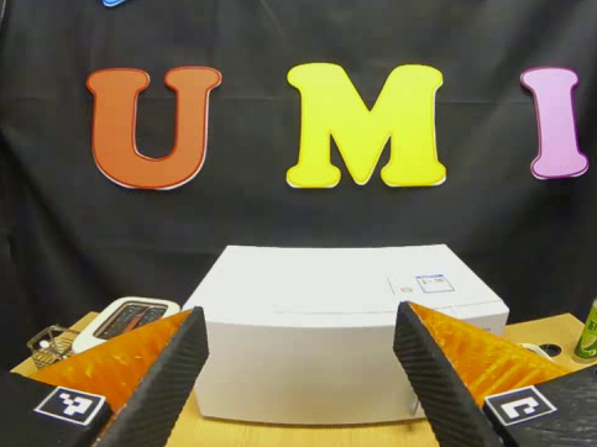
Seen from the camera, the white appliance at 127,319 lies at a depth of 54.7 centimeters.
Seen from the camera, the white microwave oven at 331,334 lies at a depth of 41.9 centimeters.
Seen from the camera, pixel 339,331 lies at a depth of 41.8 centimeters.
Seen from the camera, pixel 300,346 lies at a depth of 42.7 centimeters.
Seen from the camera, pixel 219,340 lies at a depth of 42.9 centimeters.
Seen from the camera, pixel 199,132 lies at a depth of 75.6 centimeters.
The picture puts pixel 357,301 at a depth of 47.3 centimeters.
